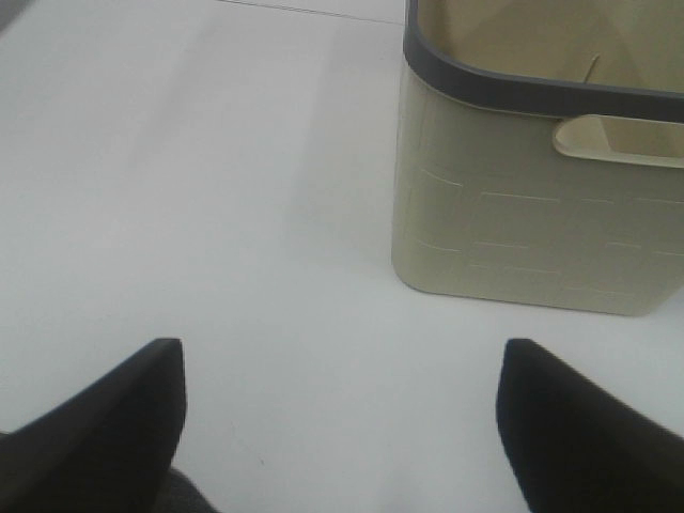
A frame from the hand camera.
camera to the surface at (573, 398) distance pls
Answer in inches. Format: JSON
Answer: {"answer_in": 3.6}
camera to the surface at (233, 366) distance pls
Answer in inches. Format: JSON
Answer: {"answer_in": 15.1}
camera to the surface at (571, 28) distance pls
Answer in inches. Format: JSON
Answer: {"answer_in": 22.4}
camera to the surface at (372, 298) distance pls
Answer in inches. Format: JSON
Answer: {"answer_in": 16.7}
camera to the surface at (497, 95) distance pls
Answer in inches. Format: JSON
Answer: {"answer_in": 10.1}
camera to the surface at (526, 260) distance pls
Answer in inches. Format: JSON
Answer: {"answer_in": 14.7}
